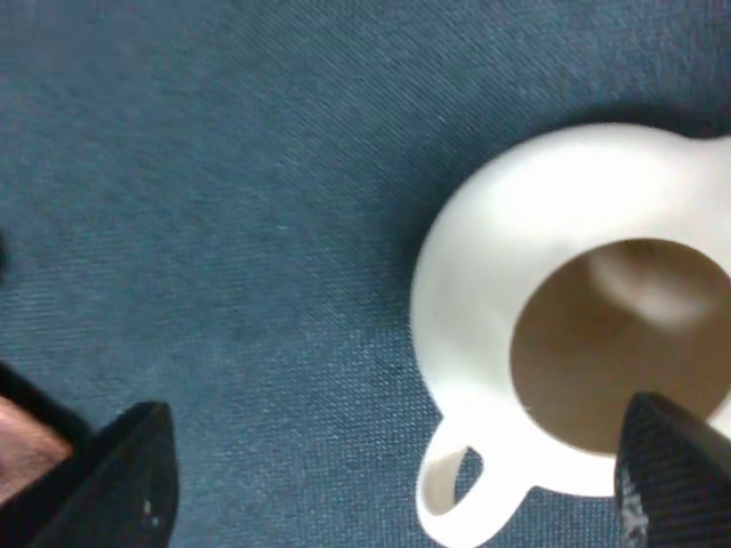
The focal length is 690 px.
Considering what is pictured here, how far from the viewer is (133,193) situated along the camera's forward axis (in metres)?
0.199

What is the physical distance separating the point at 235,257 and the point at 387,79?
0.218 ft

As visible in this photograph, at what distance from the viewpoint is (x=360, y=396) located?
0.695 ft

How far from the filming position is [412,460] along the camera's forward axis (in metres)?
0.217

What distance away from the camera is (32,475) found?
0.204 meters

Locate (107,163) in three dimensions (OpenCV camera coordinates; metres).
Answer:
(-0.074, -0.032, 0.197)

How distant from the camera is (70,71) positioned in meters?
0.191

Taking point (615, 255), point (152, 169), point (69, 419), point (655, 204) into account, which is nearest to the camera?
point (655, 204)

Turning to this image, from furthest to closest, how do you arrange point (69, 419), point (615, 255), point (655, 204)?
point (69, 419), point (615, 255), point (655, 204)

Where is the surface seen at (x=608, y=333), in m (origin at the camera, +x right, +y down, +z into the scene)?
(0.060, 0.014, 0.176)

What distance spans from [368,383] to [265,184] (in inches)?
2.63

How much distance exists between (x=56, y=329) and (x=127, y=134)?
0.063 metres

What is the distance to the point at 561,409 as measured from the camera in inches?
6.28

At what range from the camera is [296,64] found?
188mm

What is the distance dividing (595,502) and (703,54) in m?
0.134

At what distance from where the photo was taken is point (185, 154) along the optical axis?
195 mm

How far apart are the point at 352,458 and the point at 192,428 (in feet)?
0.166

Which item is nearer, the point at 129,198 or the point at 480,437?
the point at 480,437

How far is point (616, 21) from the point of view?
0.596 ft

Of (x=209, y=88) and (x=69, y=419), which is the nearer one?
(x=209, y=88)

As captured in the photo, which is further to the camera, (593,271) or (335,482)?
(335,482)

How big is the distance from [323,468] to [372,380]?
0.034 metres

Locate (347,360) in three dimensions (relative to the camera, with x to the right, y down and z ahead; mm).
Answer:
(-7, 25, 209)
